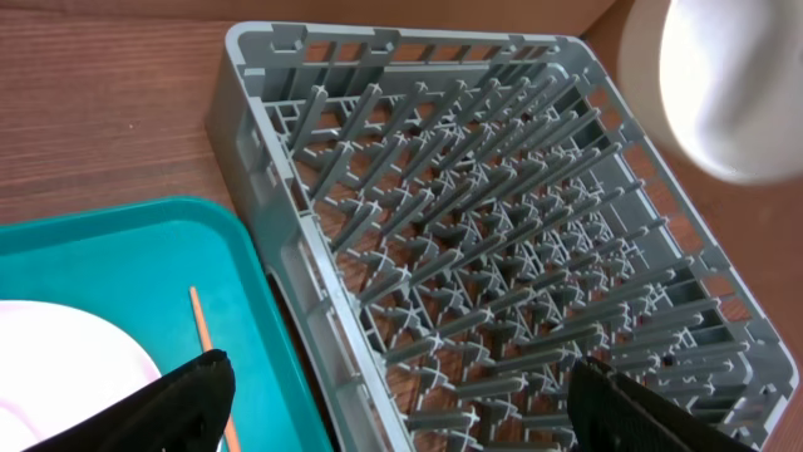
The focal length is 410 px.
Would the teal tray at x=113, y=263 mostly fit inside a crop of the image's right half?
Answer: No
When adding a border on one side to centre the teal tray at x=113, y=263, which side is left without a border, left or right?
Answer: Right
